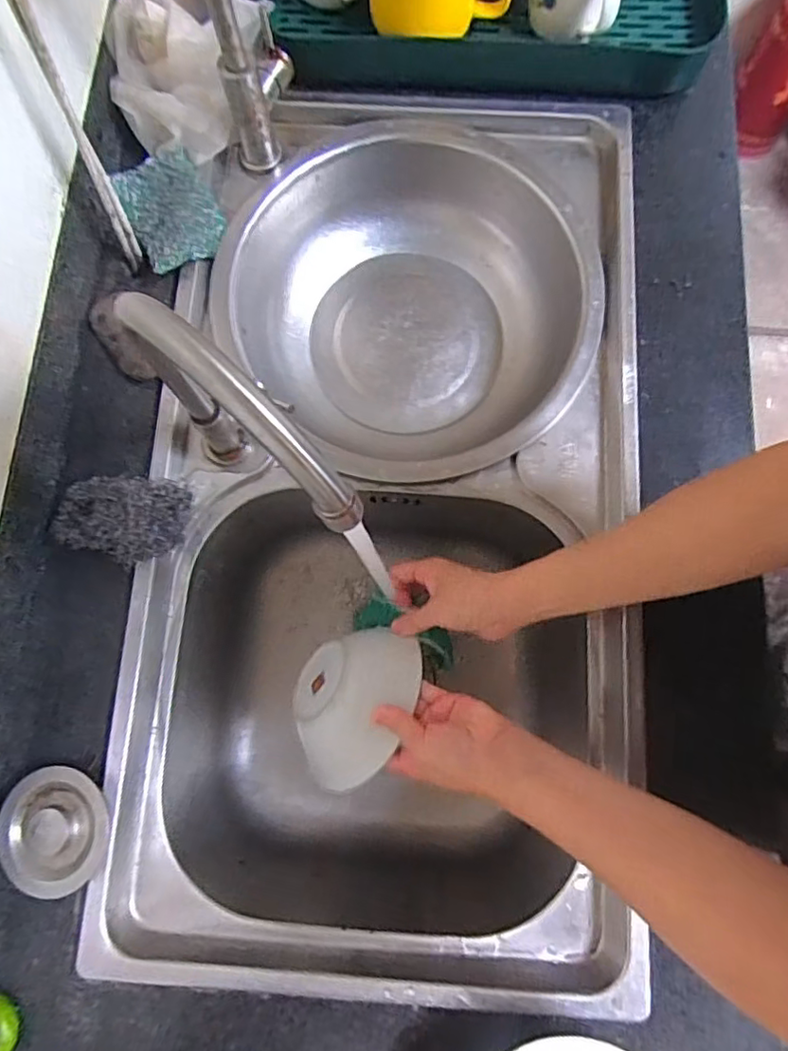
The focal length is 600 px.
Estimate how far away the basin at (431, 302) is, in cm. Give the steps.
Edge pixels: (207, 302), (605, 302)
Actual span ≈ 38.2 cm
Span in the image = 605 - 207 = 398 px
Distance from the camera = focal length * actual span / span in the image = 600 * 38.2 / 398 = 57.6 cm
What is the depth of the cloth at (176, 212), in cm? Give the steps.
Edge pixels: (158, 154), (193, 262)
Actual span ≈ 10.2 cm
Span in the image = sqrt((193 - 158)^2 + (262 - 154)^2) = 114 px
Distance from the camera = focal length * actual span / span in the image = 600 * 10.2 / 114 = 53.7 cm
